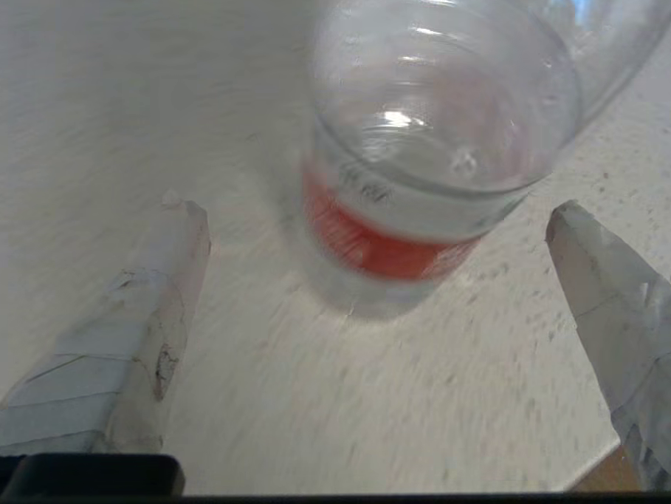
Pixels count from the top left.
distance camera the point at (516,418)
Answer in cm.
~18.4 cm
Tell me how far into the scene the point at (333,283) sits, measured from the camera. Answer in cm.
~19.0 cm
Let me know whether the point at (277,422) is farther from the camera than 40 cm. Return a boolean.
False
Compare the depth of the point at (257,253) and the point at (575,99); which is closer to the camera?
The point at (257,253)
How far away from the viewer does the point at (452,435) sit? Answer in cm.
~17.9 cm
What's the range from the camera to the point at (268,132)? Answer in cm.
~20.7 cm
